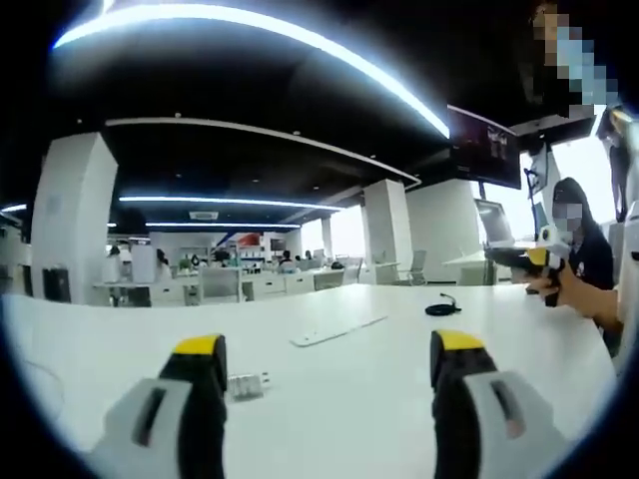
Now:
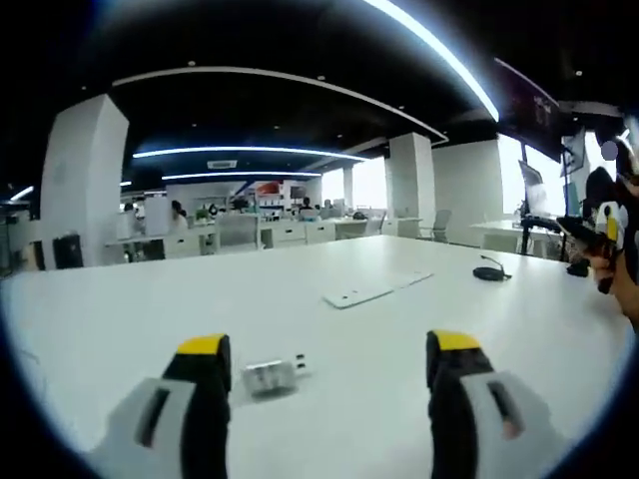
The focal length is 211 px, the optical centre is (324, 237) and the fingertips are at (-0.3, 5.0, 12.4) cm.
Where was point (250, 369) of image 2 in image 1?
[230, 379]
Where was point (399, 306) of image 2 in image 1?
[355, 343]
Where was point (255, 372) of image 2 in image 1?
[234, 381]
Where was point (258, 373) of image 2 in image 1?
[236, 382]
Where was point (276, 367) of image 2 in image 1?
[247, 378]
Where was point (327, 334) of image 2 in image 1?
[290, 363]
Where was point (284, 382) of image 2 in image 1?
[253, 390]
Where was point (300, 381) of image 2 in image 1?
[265, 392]
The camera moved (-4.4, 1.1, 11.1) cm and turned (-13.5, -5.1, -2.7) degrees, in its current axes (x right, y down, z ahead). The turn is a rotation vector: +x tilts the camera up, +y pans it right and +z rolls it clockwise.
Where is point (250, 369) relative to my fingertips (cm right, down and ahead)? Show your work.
Match in image 1: (230, 379)
Lens distortion: too large to triangulate
Estimated depth ≈ 14.5 cm
Right of the camera ≈ -6.3 cm
Down from the camera ≈ 11.2 cm
Offset = (right, down, depth) - fingertips = (-6.3, 11.2, 14.5) - (-0.3, 5.0, 12.4) = (-6.0, 6.2, 2.1) cm
Between the fingers? no
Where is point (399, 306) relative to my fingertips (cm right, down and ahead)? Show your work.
Match in image 1: (355, 343)
Lens distortion: too large to triangulate
Estimated depth ≈ 32.3 cm
Right of the camera ≈ 12.6 cm
Down from the camera ≈ 11.5 cm
Offset = (right, down, depth) - fingertips = (12.6, 11.5, 32.3) - (-0.3, 5.0, 12.4) = (12.9, 6.5, 19.9) cm
Between the fingers? no
